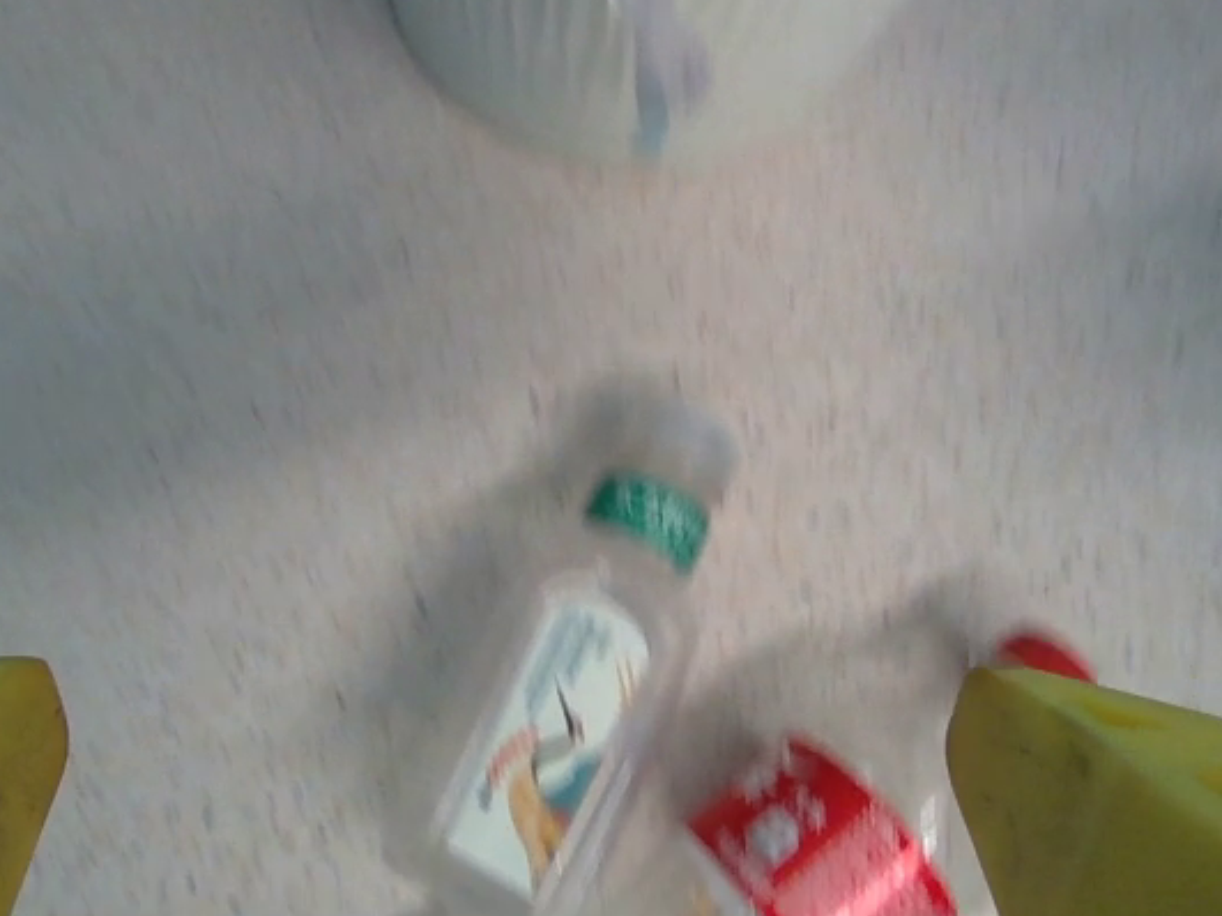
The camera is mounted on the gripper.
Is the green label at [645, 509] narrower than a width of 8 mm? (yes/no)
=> No.
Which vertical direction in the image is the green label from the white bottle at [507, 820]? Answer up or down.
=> Up.
